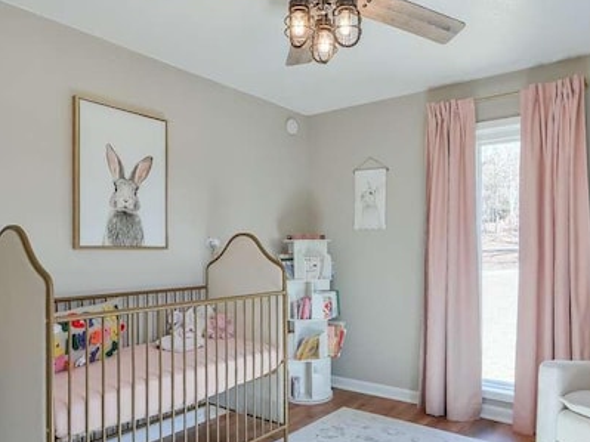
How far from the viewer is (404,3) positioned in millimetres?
1684

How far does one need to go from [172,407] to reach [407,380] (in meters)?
1.96

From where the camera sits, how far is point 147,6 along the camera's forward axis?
7.97 ft

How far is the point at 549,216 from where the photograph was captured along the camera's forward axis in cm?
266

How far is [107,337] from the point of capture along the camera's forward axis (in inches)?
97.1

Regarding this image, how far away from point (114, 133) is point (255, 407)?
1.89 m

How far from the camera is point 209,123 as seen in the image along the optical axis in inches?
133

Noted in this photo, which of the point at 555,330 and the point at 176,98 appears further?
the point at 176,98

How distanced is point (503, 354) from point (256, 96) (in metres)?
2.76

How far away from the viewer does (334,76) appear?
3.22m

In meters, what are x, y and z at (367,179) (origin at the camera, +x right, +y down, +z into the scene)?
(0.62, -0.34, 3.72)

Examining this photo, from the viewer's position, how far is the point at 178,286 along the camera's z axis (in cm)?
309

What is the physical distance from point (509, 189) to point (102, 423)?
2817mm

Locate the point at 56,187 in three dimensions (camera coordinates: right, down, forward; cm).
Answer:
(-126, -17, 259)

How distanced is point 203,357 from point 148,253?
0.84 metres

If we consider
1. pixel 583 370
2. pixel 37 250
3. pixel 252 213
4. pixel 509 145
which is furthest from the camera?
pixel 252 213

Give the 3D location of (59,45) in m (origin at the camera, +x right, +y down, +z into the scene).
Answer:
(-1.23, -0.93, 2.64)

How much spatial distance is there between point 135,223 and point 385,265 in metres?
1.88

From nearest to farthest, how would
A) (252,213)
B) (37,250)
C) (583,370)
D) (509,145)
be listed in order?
(583,370) < (37,250) < (509,145) < (252,213)

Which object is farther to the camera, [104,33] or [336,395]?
[336,395]

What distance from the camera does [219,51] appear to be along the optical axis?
2898 millimetres

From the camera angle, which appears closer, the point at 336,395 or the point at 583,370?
the point at 583,370

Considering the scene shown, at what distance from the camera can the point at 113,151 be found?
9.19 feet
